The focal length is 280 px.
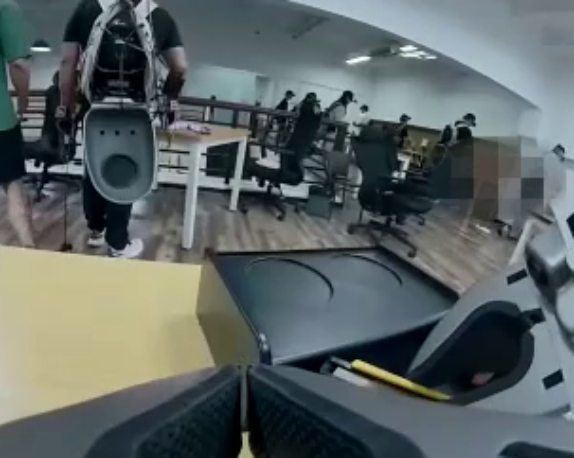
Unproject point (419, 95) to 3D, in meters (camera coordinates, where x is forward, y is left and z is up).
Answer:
(4.944, -2.521, 2.464)

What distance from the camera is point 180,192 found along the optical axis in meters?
2.897

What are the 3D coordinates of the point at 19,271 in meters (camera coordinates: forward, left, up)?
(0.260, 0.326, -0.054)

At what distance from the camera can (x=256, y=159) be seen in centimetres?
270.6

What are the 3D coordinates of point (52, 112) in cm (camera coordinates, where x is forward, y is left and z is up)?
(179.3, 191.1, 99.2)

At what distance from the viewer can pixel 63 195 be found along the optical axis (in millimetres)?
2174

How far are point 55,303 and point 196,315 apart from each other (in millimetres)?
158

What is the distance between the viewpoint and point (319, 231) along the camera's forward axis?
2.669 metres

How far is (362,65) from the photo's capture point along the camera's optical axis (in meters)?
4.602

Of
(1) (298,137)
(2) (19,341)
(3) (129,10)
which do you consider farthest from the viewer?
(1) (298,137)

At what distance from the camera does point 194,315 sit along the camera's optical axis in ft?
0.985

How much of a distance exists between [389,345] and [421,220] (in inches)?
161.91

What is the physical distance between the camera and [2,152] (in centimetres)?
87.8

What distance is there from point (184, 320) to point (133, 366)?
0.259 ft

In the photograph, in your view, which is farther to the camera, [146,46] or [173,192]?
[173,192]

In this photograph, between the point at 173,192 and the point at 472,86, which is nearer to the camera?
the point at 173,192

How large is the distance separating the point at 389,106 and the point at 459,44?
1830mm

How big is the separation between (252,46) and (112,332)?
4881mm

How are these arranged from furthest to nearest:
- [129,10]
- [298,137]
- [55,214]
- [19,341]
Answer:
[298,137] → [55,214] → [129,10] → [19,341]

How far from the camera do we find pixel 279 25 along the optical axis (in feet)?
13.261

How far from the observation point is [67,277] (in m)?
0.284

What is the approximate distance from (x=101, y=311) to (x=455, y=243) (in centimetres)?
381.2

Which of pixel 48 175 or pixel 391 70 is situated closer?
pixel 48 175
